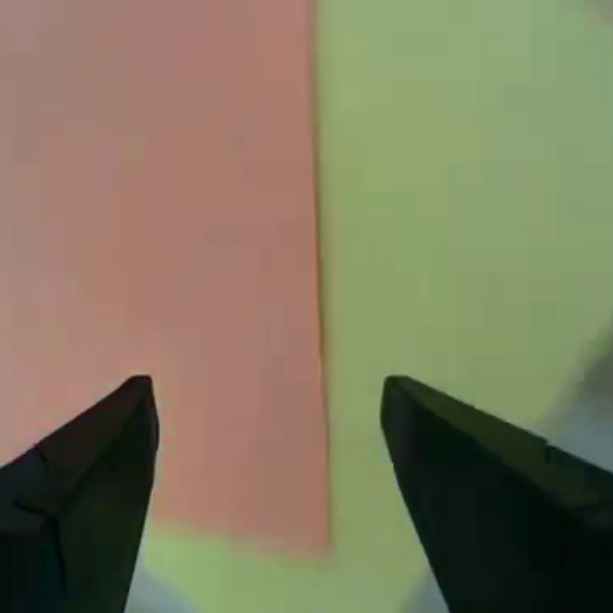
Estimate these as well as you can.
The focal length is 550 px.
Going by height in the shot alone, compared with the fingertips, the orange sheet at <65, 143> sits higher.
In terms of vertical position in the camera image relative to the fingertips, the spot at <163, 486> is further down.
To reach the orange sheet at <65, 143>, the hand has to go left.
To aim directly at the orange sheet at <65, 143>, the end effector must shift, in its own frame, up.
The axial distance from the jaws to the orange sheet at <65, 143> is 134 mm.
